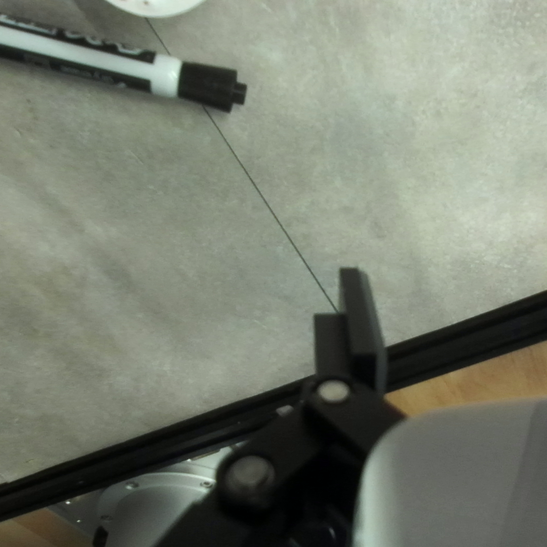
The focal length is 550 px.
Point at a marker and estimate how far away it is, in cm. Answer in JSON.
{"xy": [84, 56], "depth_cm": 20.8}
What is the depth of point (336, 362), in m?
0.120
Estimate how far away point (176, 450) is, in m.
0.363
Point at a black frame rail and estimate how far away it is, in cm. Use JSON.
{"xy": [486, 335], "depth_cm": 30.7}
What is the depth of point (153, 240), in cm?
27.6
